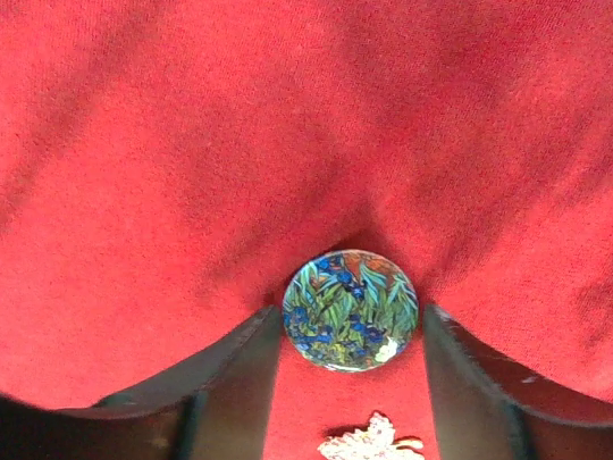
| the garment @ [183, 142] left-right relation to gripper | Left. |
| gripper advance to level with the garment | 0.03 m. |
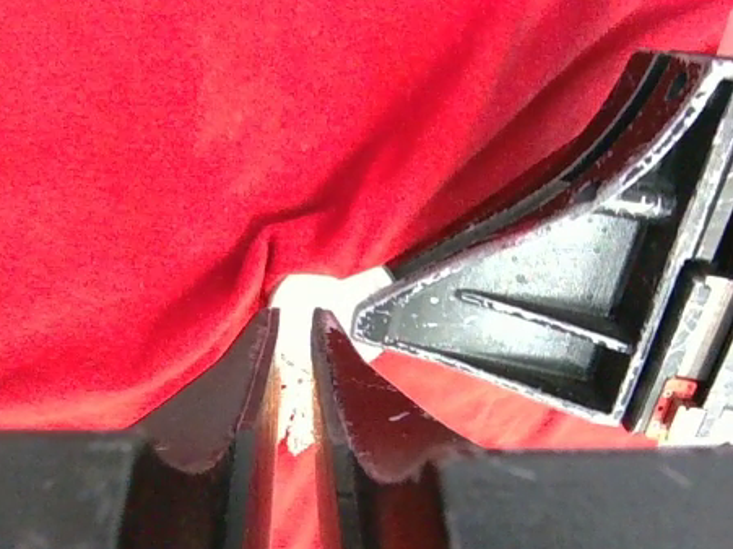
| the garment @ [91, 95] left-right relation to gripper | Left. |
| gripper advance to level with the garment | 0.05 m. |
